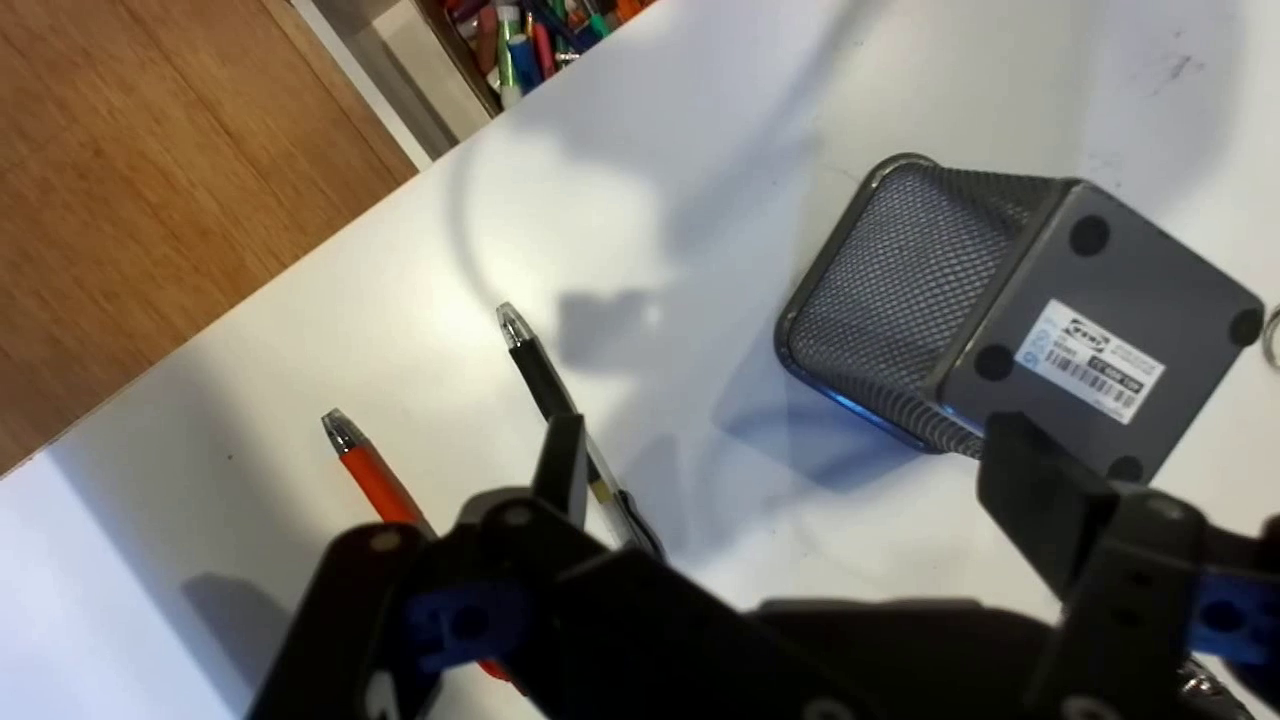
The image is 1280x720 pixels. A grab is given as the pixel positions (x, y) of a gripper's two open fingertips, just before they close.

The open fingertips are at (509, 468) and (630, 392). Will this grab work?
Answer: No

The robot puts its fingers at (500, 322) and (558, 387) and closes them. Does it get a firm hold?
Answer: No

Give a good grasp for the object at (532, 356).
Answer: [[491, 374], [568, 335]]

